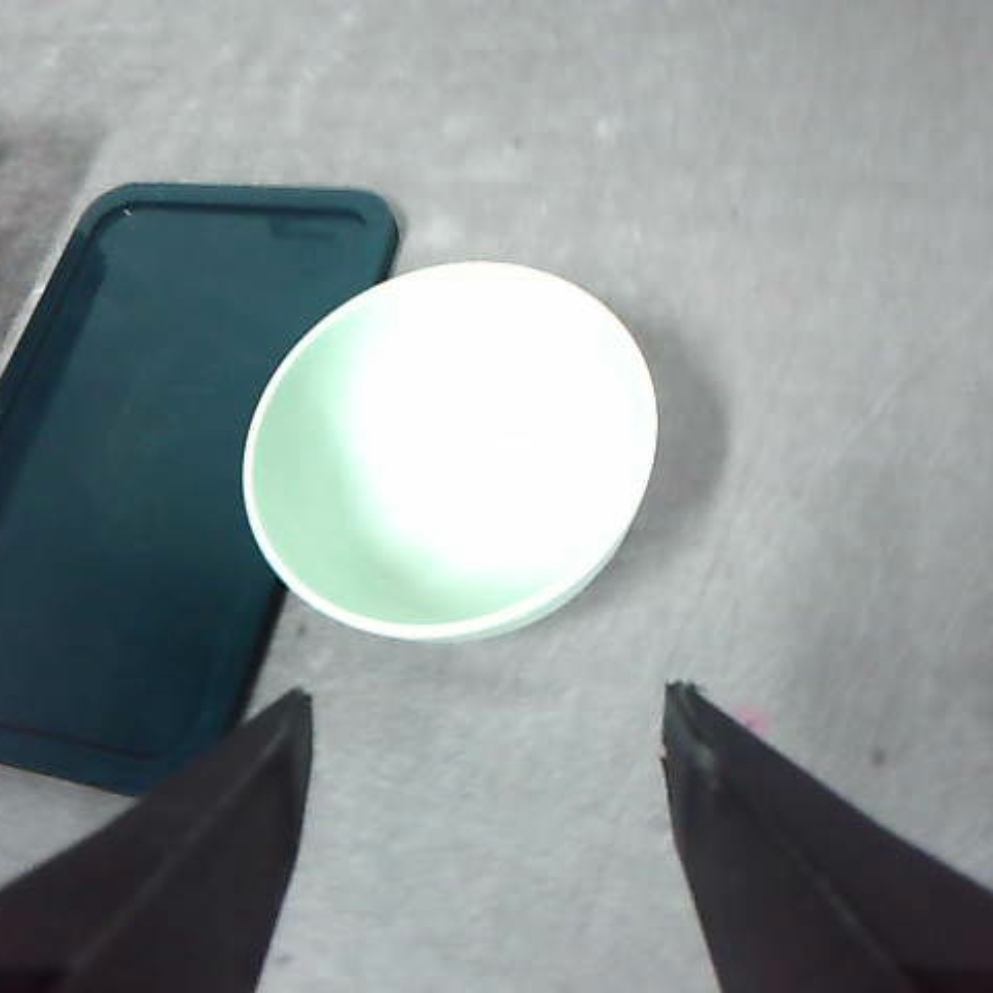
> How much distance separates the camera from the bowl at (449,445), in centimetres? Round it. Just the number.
37
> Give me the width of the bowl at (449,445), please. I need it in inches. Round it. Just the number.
5
